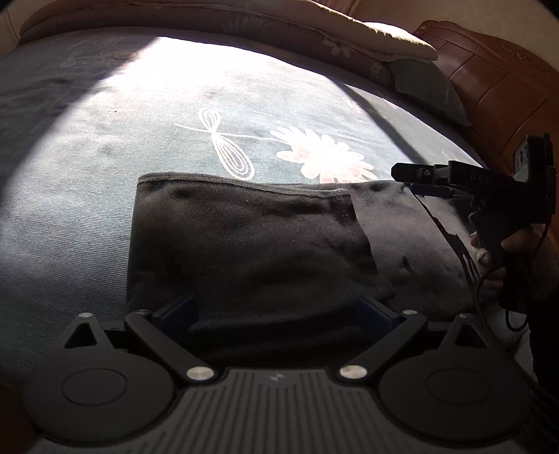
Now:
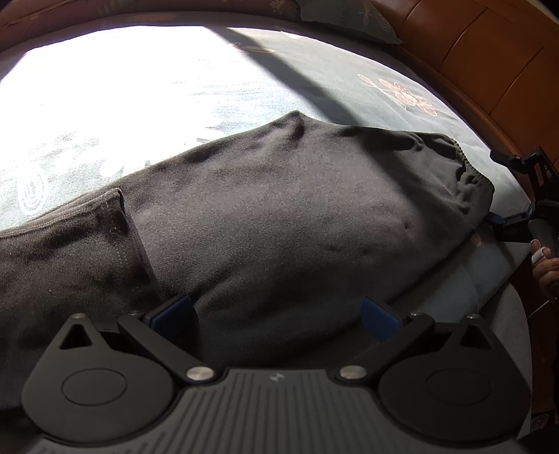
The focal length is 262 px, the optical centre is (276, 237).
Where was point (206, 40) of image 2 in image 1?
[333, 91]
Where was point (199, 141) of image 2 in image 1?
[364, 177]
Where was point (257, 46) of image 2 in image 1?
[373, 110]
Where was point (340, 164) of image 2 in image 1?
[445, 219]
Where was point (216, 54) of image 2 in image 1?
[348, 108]
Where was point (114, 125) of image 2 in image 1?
[298, 140]
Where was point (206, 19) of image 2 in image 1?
[324, 69]
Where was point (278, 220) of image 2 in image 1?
[423, 242]
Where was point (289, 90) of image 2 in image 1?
[406, 157]
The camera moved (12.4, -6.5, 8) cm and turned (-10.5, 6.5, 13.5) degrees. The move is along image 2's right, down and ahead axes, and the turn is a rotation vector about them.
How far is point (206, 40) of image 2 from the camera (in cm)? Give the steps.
Match in image 1: (333, 91)
Lens distortion: too large to triangulate
Depth by eye ≈ 39.4 cm
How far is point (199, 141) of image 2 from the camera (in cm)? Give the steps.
Match in image 1: (364, 177)
Lens distortion: too large to triangulate
Depth by eye ≈ 22.8 cm
